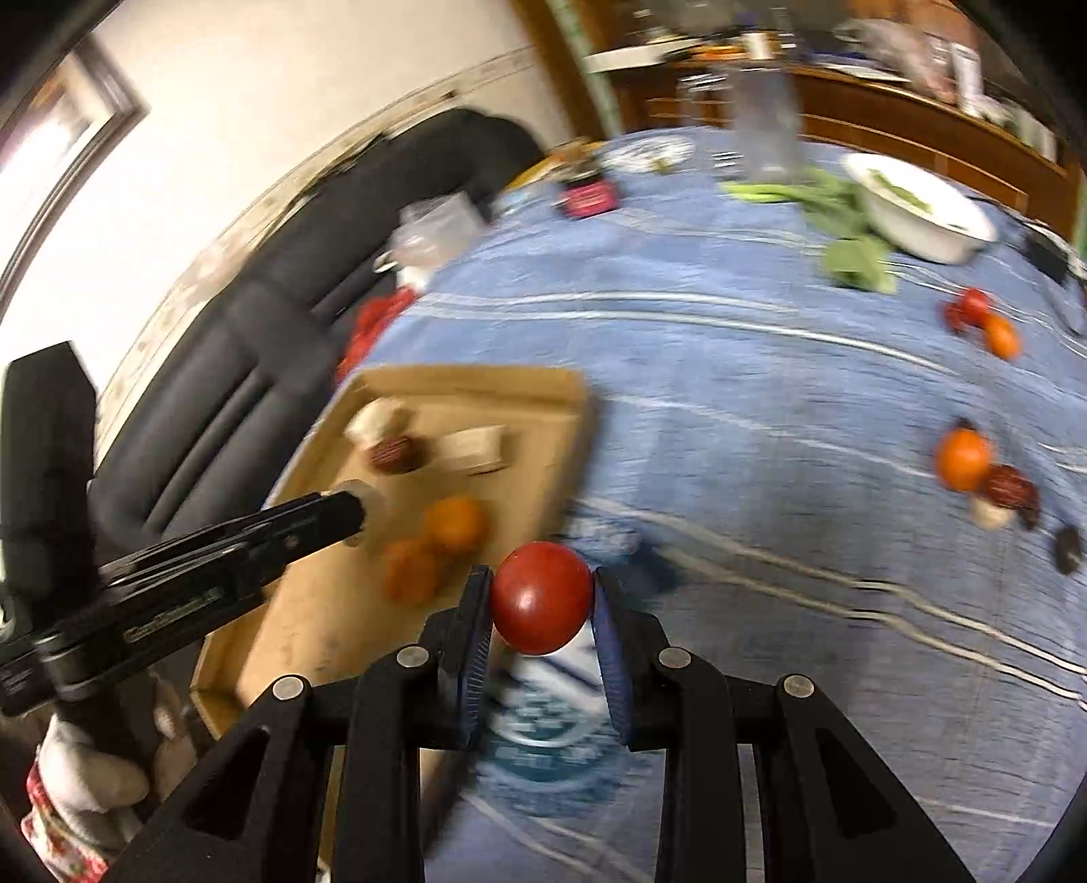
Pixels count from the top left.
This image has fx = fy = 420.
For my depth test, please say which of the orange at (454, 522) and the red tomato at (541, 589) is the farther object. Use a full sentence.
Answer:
When the orange at (454, 522) and the red tomato at (541, 589) are compared by camera distance, the farther is the orange.
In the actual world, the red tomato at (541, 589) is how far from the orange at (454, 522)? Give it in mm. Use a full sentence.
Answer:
Taking depth into account, the red tomato at (541, 589) and the orange at (454, 522) are 115 millimeters apart.
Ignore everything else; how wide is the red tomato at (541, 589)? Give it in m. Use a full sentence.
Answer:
The true width of the red tomato at (541, 589) is 0.031 meters.
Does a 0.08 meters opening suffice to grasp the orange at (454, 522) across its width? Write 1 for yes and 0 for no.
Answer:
1
